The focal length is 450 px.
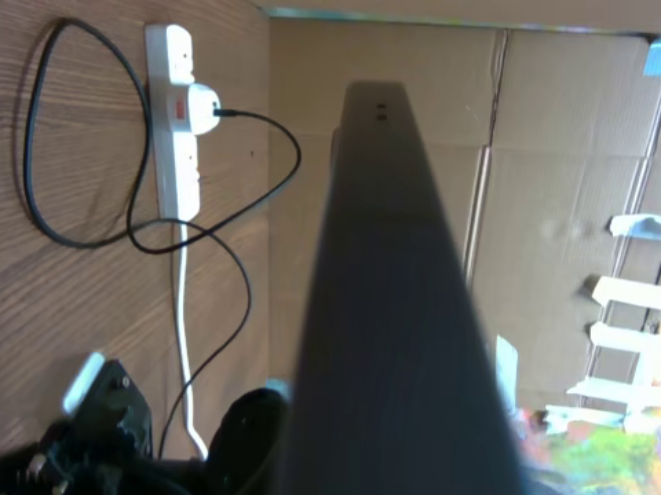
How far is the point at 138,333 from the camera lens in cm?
48.3

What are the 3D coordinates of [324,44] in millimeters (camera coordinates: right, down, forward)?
(-11, -396, 872)

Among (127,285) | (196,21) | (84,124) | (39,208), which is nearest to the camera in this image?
(39,208)

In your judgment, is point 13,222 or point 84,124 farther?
point 84,124

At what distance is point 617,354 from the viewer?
998mm

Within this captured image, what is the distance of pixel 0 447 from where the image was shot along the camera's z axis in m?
0.314

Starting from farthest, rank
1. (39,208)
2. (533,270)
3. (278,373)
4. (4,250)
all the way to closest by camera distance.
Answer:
(278,373) > (533,270) > (39,208) > (4,250)

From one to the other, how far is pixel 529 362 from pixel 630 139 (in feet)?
1.739

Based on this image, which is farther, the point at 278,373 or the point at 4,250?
the point at 278,373

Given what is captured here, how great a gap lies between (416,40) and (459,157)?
0.240m

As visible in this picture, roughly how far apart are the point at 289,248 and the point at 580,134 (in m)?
0.641

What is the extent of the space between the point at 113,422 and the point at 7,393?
0.145 meters

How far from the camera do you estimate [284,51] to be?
886 millimetres

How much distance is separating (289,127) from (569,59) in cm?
55.1

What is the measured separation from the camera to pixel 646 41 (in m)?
0.790

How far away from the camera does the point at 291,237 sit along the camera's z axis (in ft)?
3.293

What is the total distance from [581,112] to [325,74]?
1.649 ft

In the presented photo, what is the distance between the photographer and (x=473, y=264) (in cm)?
97.6

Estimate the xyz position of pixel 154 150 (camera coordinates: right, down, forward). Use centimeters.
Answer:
(-18.7, -10.3, 48.1)

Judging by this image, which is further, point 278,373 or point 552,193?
point 278,373

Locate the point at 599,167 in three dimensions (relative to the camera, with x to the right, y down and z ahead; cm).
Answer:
(53.7, -16.1, 87.0)

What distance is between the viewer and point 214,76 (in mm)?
628

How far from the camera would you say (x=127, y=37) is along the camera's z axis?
0.421m
